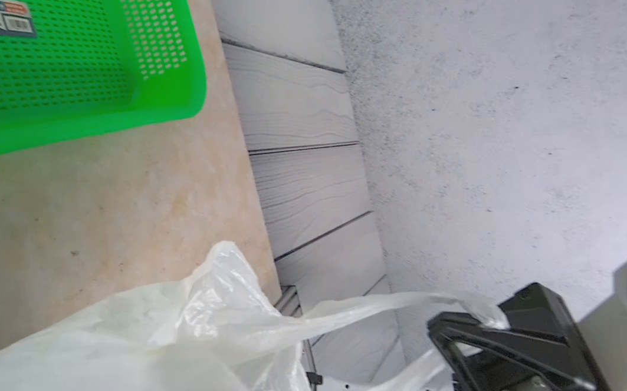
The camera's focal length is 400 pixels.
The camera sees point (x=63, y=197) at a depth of 15.1 inches.
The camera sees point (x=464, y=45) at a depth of 28.9 inches.
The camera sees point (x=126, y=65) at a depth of 19.4 inches.
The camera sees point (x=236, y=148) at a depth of 29.4 inches.
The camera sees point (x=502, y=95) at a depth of 28.8 inches.
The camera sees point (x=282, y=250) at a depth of 35.8 inches.
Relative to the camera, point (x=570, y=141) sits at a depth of 28.1 inches.
